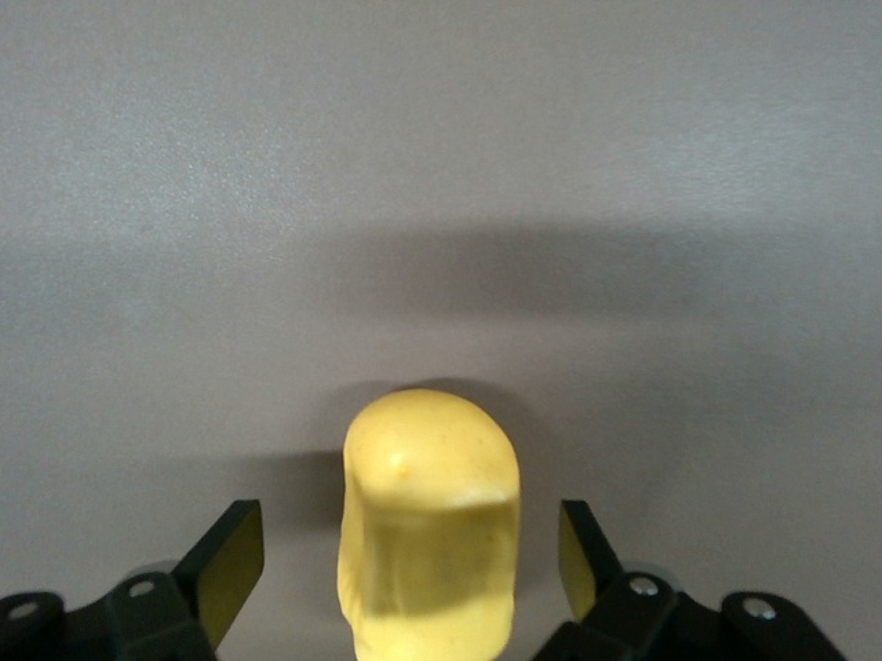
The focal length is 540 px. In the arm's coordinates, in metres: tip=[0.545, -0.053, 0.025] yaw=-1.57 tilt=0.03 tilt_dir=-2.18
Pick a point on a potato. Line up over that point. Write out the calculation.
Potato: at (430, 523)
Where the gripper would land: (411, 538)
Offset right in the picture ~ 0.006 m
Offset up in the picture ~ 0.013 m
Picture right, in the arm's axes = (cos(yaw), sin(yaw)) = (cos(-1.57), sin(-1.57)) = (0.001, -1.000)
Picture up, in the arm's axes = (-sin(yaw), cos(yaw)) = (1.000, 0.001)
Move = offset right * picture right + offset up * picture up = 0.006 * (0.001, -1.000) + 0.013 * (1.000, 0.001) = (0.013, -0.006) m
New position = tip + move = (0.545, -0.053) + (0.013, -0.006) = (0.558, -0.059) m
Length of the move = sqrt(0.013**2 + (-0.006)**2) = 0.014 m
Already lined up (within 0.02 m)? 0.014 < 0.02, so yes
